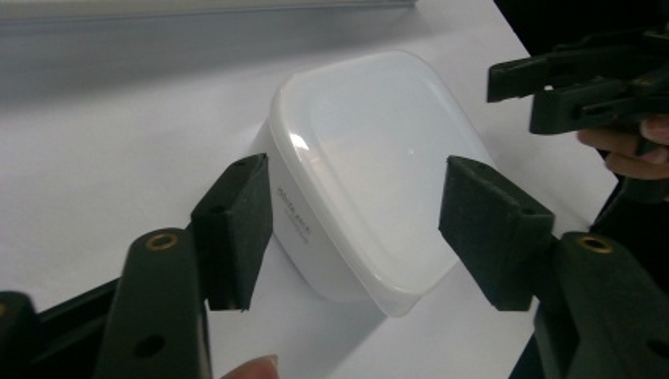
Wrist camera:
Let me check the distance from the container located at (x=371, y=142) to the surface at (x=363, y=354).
0.116 m.
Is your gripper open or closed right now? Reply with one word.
Open
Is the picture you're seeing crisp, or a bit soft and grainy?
It's a bit soft and grainy, with rather dim lighting.
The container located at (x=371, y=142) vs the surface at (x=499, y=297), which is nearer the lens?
The surface at (x=499, y=297).
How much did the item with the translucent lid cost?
I can't tell its price from the photo.
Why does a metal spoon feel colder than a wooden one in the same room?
Metal conducts heat away from your hand faster than wood does, so it feels colder even at the same temperature.
